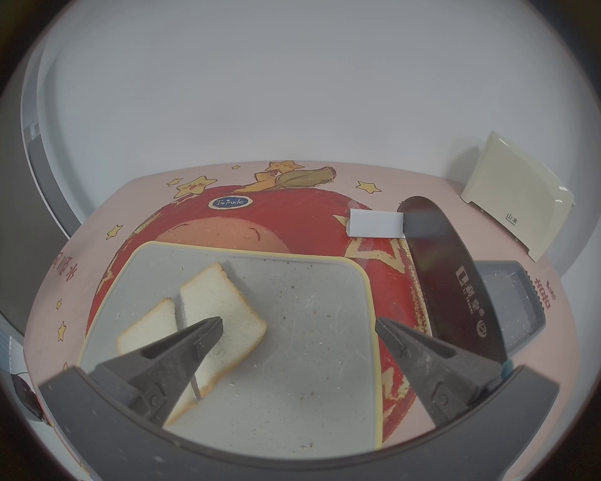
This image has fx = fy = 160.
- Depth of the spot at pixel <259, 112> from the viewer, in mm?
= 265
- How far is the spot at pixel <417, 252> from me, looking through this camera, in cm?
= 12.8
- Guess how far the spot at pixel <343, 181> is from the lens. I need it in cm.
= 26.4
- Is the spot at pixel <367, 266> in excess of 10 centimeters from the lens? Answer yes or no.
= yes
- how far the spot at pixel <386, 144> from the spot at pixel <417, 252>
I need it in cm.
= 28.2
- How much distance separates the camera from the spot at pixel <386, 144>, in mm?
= 291
